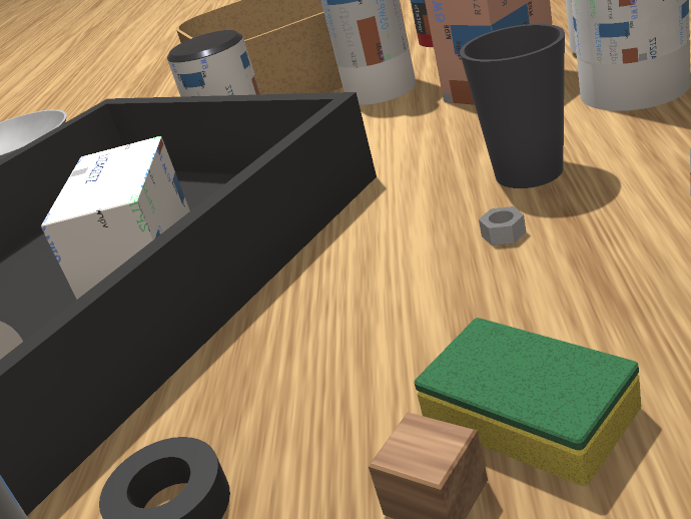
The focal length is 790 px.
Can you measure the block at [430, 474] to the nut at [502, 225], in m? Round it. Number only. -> 0.23
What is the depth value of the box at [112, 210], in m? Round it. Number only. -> 0.54
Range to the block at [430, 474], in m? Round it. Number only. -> 0.32
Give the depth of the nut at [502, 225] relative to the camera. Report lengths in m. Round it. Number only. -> 0.51
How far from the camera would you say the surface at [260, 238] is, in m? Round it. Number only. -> 0.54
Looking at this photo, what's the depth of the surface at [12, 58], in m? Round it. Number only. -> 1.50
